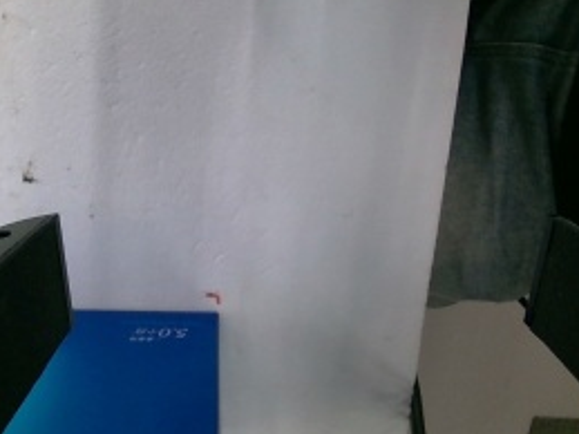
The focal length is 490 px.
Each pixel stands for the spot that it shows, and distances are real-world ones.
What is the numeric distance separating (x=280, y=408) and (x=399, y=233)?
15.0 centimetres

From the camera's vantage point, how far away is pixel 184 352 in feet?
0.880

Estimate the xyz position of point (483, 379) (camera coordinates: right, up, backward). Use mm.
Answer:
(431, -362, -1106)

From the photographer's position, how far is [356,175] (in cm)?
30.5

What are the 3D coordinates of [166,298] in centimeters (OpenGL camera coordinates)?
(-8.0, -5.3, -31.1)

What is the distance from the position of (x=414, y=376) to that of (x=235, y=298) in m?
0.144

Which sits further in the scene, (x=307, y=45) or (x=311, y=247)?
(x=311, y=247)

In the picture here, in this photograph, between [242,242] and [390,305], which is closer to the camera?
[242,242]

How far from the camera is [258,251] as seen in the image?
0.310 m

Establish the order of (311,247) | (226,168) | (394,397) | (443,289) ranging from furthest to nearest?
(443,289), (394,397), (311,247), (226,168)

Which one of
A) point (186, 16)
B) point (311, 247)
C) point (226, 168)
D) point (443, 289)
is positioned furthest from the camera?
point (443, 289)

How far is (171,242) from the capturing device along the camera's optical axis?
0.301m

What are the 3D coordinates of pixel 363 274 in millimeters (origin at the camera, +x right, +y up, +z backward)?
(48, -38, -325)

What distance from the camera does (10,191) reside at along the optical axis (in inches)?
10.94

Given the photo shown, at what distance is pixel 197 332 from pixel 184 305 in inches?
1.18

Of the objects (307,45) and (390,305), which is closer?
(307,45)

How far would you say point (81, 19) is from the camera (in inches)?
10.20

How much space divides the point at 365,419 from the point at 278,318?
107mm

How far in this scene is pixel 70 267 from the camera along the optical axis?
0.296 meters

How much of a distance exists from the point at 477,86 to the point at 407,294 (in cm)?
19.0

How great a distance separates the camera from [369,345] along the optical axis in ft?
1.118

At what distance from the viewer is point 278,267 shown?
315 millimetres

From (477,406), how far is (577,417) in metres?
0.257
